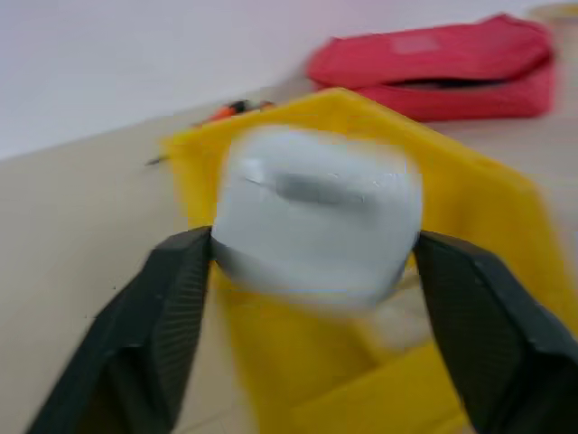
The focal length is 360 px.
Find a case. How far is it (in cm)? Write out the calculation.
Position in the image: (316, 218)
Edge pixels: (218, 201), (416, 239)
Apparent span = √((416 − 218)² + (239 − 201)²) = 202 px
Physical span ≈ 5.1 cm
Distance = focal length × physical span ÷ apparent span = 360 × 5.1 ÷ 202 = 9.1 cm
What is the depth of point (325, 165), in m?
0.09
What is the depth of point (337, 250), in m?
0.09
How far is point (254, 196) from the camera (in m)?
0.09
